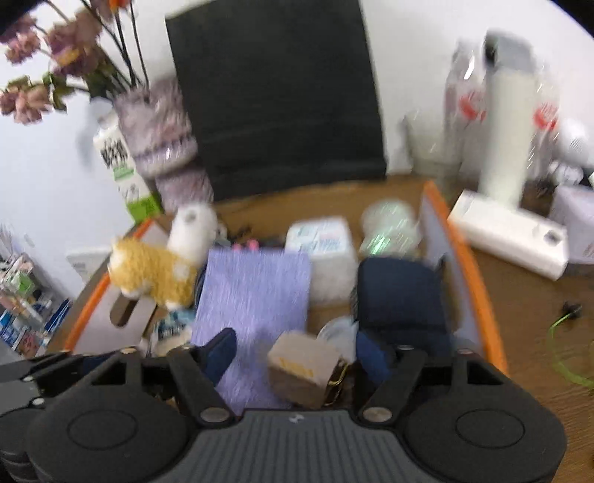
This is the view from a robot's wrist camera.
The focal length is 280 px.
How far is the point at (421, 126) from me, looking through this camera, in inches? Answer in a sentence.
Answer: From the viewpoint of this photo, the point at (421, 126) is 11.7 inches away.
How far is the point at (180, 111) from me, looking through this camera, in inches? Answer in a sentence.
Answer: From the viewpoint of this photo, the point at (180, 111) is 13.2 inches away.
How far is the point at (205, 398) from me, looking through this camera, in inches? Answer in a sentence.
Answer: From the viewpoint of this photo, the point at (205, 398) is 2.4 inches away.
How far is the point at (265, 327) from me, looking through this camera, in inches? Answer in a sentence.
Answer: From the viewpoint of this photo, the point at (265, 327) is 8.1 inches away.
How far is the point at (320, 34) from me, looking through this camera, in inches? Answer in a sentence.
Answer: From the viewpoint of this photo, the point at (320, 34) is 8.4 inches away.
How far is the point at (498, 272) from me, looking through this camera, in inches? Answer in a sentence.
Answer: From the viewpoint of this photo, the point at (498, 272) is 8.9 inches away.
